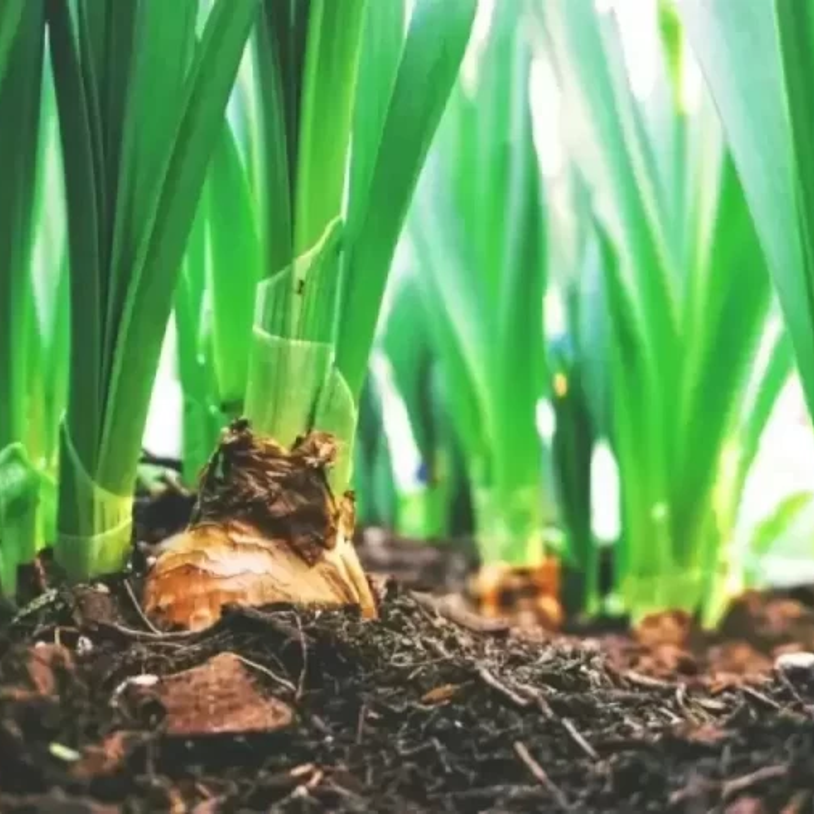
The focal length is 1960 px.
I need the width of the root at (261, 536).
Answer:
50 millimeters
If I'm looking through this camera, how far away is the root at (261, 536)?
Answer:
416 millimeters
